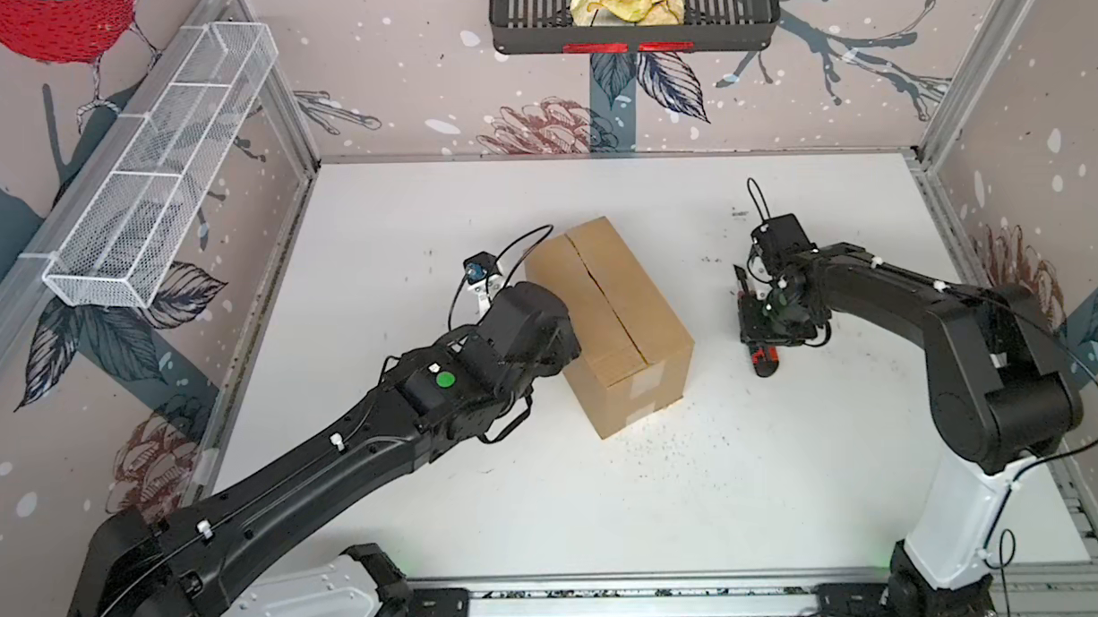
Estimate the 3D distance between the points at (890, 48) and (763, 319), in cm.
55.6
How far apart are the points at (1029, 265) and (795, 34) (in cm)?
51.2
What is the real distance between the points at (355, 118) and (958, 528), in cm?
109.0
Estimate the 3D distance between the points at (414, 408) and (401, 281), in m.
0.567
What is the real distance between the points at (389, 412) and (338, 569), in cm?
22.6
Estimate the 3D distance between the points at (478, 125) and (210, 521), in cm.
88.8
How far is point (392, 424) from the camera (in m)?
0.507
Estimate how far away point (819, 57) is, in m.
1.131
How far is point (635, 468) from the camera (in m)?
0.869
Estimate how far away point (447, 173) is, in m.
1.257
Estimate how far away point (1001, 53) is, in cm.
106.4
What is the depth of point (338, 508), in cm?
47.6
